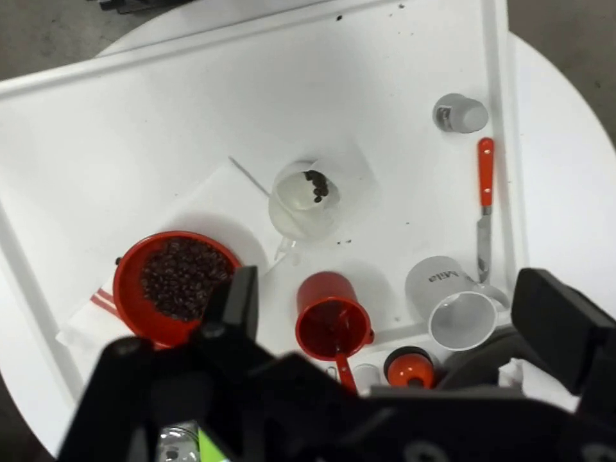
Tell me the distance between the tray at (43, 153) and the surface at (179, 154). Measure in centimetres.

16.2

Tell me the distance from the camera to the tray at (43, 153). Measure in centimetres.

56.1

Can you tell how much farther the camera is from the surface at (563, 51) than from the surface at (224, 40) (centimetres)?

73.2

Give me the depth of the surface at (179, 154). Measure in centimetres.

57.3

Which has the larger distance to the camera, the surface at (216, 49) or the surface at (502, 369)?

surface at (502, 369)

